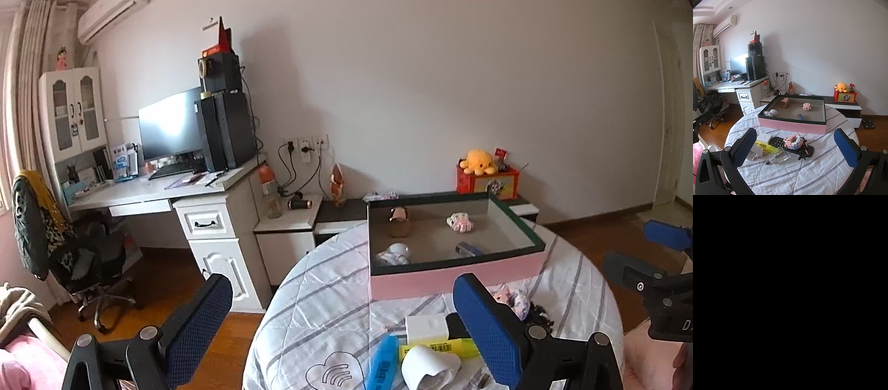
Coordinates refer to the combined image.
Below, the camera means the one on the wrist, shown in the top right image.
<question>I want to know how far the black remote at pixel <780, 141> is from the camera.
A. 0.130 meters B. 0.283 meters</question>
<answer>B.</answer>
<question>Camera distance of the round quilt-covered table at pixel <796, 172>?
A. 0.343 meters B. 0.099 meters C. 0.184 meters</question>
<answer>C.</answer>
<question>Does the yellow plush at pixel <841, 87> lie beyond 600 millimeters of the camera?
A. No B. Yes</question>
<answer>B.</answer>
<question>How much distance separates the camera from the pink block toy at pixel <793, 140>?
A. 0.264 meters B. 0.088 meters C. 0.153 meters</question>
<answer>A.</answer>
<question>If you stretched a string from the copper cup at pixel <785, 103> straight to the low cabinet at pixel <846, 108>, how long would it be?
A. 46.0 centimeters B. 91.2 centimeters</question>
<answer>B.</answer>
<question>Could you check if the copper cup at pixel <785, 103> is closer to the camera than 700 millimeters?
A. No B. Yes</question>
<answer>B.</answer>
